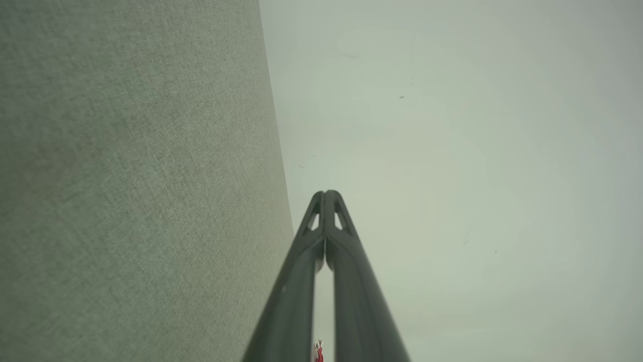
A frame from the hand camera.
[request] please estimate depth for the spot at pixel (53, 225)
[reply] 11.1 cm.
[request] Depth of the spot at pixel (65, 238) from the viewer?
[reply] 11.4 cm.
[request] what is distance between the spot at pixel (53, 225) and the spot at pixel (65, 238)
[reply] 0.8 cm.
